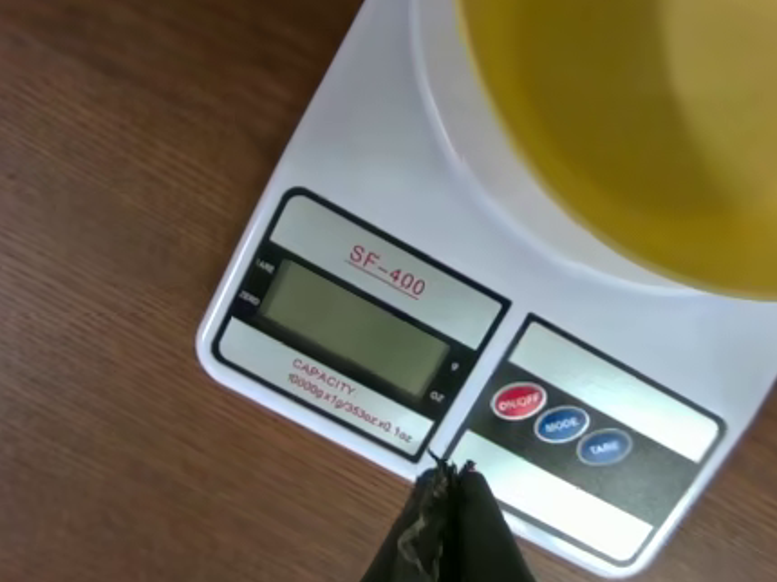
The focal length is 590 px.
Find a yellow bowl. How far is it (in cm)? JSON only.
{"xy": [734, 112], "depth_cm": 14.3}
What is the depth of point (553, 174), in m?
0.11
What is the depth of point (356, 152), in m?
0.16
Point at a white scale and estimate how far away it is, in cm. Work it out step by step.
Position in the image: (356, 168)
Edges: (287, 150), (762, 404)
Apparent size = sqrt((762 - 287)**2 + (404 - 150)**2) = 539 px
Actual size ~ 15.2 cm
Distance from the camera = focal length * actual size / apparent size = 590 * 15.2 / 539 = 16.6 cm
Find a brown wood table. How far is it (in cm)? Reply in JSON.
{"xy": [49, 185], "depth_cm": 17.5}
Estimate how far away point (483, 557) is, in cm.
6.5
